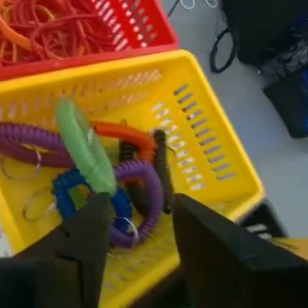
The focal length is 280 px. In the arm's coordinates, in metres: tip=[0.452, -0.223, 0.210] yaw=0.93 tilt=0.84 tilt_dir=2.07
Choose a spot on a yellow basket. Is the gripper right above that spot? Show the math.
Yellow basket: at (225, 146)
Going straight down, the gripper lands at: (83, 227)
Offset right in the image ~ 0.084 m
Offset up in the image ~ 0.055 m
Image right, in the arm's axes = (cos(yaw), sin(yaw)) = (cos(0.93), sin(0.93)) = (0.598, 0.802)
Image up, in the arm's axes = (-sin(yaw), cos(yaw)) = (-0.802, 0.598)
Move = offset right * image right + offset up * image up = 0.084 * (0.598, 0.802) + 0.055 * (-0.802, 0.598) = (0.006, 0.100) m
New position = tip + move = (0.452, -0.223) + (0.006, 0.100) = (0.458, -0.123) m
Distance to move = sqrt(0.006**2 + 0.100**2) = 0.100 m
Lined up (within 0.02 m)? 0.100 >= 0.02, so no
